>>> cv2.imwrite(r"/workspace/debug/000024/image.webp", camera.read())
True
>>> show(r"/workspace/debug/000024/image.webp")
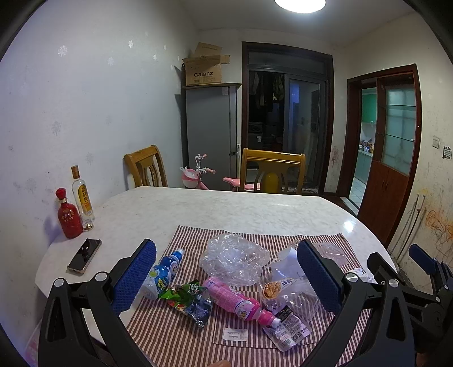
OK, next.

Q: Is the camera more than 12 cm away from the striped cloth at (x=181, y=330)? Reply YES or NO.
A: YES
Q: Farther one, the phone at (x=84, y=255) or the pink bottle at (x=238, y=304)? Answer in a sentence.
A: Of the phone at (x=84, y=255) and the pink bottle at (x=238, y=304), the one sitting further away is the phone.
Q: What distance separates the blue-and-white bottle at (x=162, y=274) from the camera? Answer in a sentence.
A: The camera sees the blue-and-white bottle at (x=162, y=274) at a depth of 35.2 cm.
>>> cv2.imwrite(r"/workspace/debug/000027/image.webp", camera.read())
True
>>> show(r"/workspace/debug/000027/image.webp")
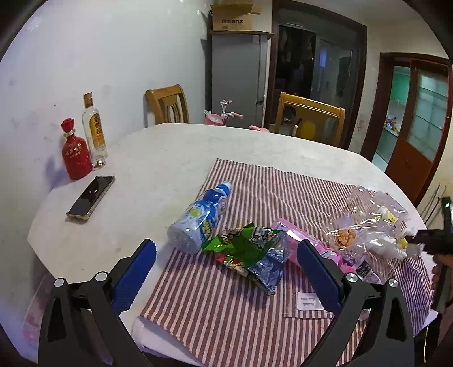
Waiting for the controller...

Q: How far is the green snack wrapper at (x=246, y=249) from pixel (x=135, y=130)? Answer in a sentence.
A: The distance separating the green snack wrapper at (x=246, y=249) and pixel (x=135, y=130) is roughly 89.3 cm.
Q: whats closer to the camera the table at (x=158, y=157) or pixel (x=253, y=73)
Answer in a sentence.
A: The nearer to the camera, of the table at (x=158, y=157) and pixel (x=253, y=73), is the table at (x=158, y=157).
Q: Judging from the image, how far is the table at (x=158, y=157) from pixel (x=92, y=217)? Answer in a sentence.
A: In the real scene, the table at (x=158, y=157) and pixel (x=92, y=217) are separated by 28.4 cm, point to point.
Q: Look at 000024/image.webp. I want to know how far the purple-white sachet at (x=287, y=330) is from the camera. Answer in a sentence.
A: The camera is separated from the purple-white sachet at (x=287, y=330) by 24.4 cm.
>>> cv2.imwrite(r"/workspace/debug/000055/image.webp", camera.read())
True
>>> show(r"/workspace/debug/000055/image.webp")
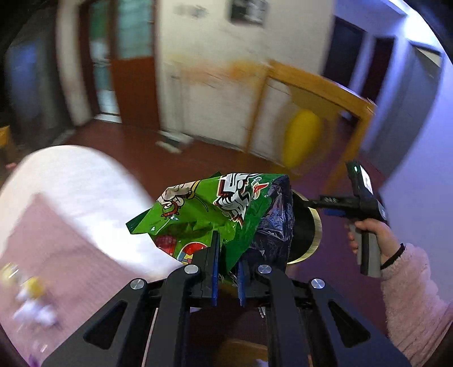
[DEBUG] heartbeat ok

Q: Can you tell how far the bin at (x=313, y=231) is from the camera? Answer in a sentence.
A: The camera's distance to the bin at (x=313, y=231) comes out to 40.7 cm.
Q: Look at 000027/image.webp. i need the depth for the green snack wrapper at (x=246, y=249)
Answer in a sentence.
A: The photo places the green snack wrapper at (x=246, y=249) at a depth of 24.2 cm.
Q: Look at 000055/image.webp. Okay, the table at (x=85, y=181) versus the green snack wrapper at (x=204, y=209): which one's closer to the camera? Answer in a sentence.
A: Measured from the camera, the closer of the table at (x=85, y=181) and the green snack wrapper at (x=204, y=209) is the green snack wrapper.
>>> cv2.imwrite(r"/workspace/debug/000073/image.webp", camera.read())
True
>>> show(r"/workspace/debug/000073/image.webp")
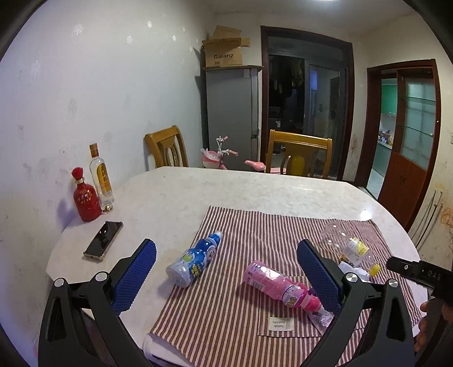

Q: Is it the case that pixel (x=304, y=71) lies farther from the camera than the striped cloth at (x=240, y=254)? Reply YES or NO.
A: YES
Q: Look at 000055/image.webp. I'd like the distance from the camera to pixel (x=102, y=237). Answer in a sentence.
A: Along the camera's viewing axis, pixel (x=102, y=237) is 22.4 cm out.
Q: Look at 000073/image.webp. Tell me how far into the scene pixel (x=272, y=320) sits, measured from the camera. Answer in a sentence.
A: The camera depth at pixel (x=272, y=320) is 24.6 cm.
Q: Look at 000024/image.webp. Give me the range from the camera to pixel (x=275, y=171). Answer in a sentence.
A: The depth of pixel (x=275, y=171) is 106.6 cm.
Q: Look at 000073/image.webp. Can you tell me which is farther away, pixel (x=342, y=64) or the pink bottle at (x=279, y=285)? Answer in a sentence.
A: Comparing how far pixel (x=342, y=64) and the pink bottle at (x=279, y=285) are from the camera, the farther is pixel (x=342, y=64).
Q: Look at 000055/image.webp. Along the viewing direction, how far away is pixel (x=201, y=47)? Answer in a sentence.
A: Pixel (x=201, y=47) appears at a camera distance of 101.1 cm.
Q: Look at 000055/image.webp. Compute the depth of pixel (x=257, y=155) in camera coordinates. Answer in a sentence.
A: The z-distance from the camera to pixel (x=257, y=155) is 165.3 cm.
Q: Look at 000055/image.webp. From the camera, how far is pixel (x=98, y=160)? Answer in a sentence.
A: From where the picture was taken, pixel (x=98, y=160) is about 34.3 cm away.
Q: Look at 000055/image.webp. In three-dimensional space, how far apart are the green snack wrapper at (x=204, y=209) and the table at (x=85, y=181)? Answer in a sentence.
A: The distance of the green snack wrapper at (x=204, y=209) from the table at (x=85, y=181) is about 34.1 cm.
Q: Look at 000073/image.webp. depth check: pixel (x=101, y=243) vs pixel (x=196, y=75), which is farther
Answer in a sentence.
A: Between pixel (x=101, y=243) and pixel (x=196, y=75), the more distant from the lens is pixel (x=196, y=75).
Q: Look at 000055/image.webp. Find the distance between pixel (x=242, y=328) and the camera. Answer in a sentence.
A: The distance between the lens and pixel (x=242, y=328) is 73.6 cm.
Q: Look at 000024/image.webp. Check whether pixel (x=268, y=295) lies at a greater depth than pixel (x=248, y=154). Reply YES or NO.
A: NO
